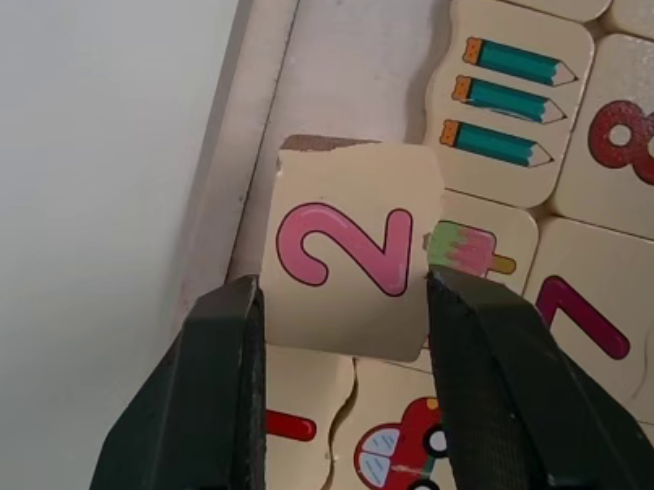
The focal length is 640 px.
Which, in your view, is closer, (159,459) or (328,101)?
(159,459)

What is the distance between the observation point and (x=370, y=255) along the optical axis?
0.099m

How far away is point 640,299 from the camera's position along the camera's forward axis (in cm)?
12.8

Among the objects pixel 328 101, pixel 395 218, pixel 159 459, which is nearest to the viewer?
pixel 159 459

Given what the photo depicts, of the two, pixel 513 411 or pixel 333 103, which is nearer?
pixel 513 411

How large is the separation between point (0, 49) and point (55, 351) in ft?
0.194

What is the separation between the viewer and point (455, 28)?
118 millimetres

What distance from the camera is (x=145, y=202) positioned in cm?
12.1

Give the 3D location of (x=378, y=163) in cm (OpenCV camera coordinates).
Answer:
(0.8, -1.3, 10.0)

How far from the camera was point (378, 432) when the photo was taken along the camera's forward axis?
128 millimetres

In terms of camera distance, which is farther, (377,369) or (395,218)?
(377,369)

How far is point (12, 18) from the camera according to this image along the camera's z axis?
0.114 meters

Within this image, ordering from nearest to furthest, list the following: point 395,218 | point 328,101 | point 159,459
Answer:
point 159,459, point 395,218, point 328,101

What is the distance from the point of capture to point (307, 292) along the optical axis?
99 mm

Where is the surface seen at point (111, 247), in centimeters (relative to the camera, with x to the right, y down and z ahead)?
(-4.2, 0.0, 12.2)

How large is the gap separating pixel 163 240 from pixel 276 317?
0.116 feet

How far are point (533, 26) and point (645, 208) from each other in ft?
0.133

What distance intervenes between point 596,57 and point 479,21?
0.023m

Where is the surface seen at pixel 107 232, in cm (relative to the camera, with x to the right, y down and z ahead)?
(-4.3, -0.2, 12.2)

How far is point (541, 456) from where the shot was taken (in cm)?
6.2

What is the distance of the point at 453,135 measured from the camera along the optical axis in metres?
0.120

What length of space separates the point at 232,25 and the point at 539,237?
70 mm
